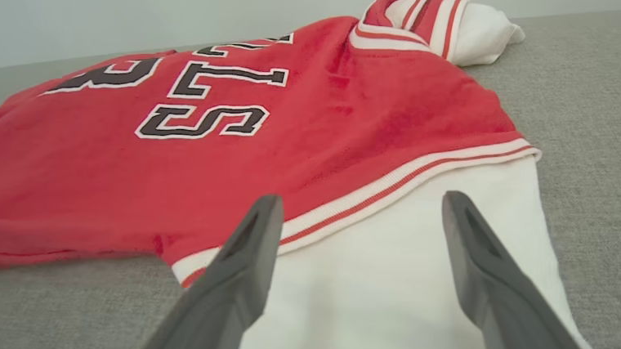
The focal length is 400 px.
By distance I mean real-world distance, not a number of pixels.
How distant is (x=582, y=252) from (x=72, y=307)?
0.213 metres

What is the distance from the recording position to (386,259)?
156mm

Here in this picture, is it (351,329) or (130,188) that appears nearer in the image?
(351,329)

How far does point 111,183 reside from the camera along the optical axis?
0.222 m

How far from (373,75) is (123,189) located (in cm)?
14.2

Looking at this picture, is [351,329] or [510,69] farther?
[510,69]

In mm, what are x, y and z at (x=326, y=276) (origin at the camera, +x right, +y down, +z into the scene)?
(7, 40, 157)

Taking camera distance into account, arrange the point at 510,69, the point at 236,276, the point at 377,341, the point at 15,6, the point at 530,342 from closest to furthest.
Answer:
the point at 530,342 → the point at 236,276 → the point at 377,341 → the point at 510,69 → the point at 15,6

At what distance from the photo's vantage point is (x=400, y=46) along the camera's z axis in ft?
0.741

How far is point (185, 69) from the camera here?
10.35 inches

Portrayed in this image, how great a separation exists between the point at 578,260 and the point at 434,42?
0.163m

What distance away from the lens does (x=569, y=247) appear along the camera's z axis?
0.471 ft

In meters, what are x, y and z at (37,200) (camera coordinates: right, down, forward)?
(-0.136, 0.014, 0.222)

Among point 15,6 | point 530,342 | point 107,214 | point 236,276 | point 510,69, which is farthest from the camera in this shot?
point 15,6

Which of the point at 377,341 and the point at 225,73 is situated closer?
the point at 377,341

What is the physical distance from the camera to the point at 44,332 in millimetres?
177

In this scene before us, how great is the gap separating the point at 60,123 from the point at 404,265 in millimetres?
215

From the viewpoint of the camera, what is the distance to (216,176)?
0.214m

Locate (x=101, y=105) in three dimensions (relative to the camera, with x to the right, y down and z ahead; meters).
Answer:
(-0.120, -0.040, 0.256)

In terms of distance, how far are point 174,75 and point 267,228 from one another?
0.192 m

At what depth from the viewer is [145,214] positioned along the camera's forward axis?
20.0 centimetres

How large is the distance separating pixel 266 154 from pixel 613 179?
0.169 m

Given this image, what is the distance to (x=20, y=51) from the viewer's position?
2.332ft
